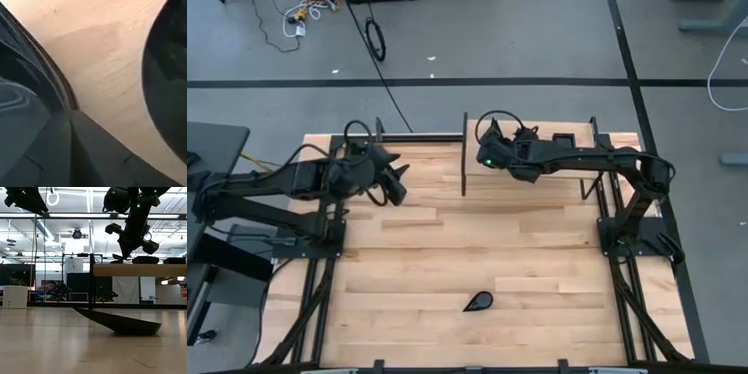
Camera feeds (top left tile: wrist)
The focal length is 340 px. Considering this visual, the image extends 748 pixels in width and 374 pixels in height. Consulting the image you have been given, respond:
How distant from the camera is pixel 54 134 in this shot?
0.086m

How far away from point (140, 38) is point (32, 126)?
0.059 meters

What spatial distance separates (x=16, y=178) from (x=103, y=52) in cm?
9.7

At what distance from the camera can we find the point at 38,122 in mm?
127

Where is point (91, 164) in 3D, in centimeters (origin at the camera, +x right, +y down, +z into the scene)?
(-0.1, 1.5, 7.7)

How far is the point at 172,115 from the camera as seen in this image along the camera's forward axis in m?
0.109

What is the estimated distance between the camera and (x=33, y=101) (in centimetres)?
13.0

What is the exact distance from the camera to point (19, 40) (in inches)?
5.53

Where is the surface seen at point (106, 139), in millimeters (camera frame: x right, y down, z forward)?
(3, 11, 86)

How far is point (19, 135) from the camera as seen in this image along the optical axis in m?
0.125

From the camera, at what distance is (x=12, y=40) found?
0.141 meters

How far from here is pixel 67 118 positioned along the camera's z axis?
100mm

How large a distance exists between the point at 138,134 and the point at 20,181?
81 millimetres

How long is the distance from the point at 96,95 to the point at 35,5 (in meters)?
0.063

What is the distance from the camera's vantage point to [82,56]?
6.18 inches

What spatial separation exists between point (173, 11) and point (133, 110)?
4.5 centimetres

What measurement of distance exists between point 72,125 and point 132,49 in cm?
6.3

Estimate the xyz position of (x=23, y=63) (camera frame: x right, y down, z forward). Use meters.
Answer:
(-0.028, -0.012, 0.134)
